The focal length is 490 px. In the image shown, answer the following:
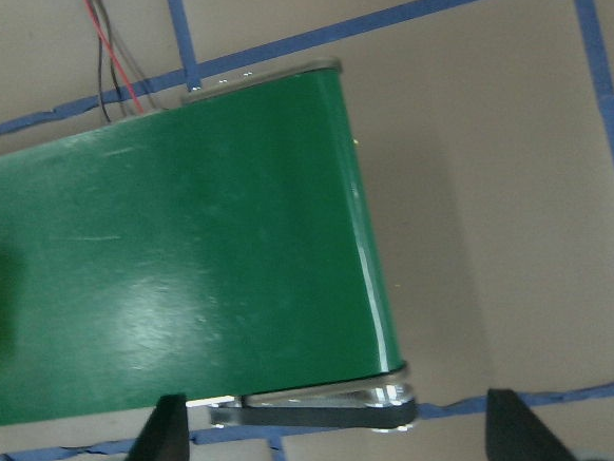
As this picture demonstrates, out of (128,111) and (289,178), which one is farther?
(128,111)

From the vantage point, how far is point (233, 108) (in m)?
0.241

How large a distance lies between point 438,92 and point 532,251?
0.355ft

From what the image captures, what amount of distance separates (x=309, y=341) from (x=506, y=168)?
153 millimetres

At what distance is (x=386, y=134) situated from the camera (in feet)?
0.974

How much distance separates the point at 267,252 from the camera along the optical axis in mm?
242

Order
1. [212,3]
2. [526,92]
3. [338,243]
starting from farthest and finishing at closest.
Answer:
[212,3] → [526,92] → [338,243]

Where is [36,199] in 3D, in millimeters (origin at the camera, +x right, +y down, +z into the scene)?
(-148, -17, 265)

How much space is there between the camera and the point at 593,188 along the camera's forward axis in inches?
10.92

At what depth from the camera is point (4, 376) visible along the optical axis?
0.899 feet

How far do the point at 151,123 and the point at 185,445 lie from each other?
0.165 metres

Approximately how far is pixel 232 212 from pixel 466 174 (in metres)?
0.142

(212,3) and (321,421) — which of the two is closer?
(321,421)

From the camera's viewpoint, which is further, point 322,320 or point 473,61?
point 473,61

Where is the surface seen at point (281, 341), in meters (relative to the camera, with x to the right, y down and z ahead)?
(-0.013, 0.055, 0.242)

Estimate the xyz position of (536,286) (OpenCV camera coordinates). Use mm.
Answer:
(133, 33, 286)

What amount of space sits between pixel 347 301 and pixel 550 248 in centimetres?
13.2

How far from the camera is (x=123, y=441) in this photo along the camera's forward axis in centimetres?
34.7

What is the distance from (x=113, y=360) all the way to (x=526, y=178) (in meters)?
0.252

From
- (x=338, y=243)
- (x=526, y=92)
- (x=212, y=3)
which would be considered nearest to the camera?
(x=338, y=243)

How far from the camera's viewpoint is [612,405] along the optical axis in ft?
0.927

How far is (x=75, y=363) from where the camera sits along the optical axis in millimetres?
265

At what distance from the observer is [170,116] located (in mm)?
247
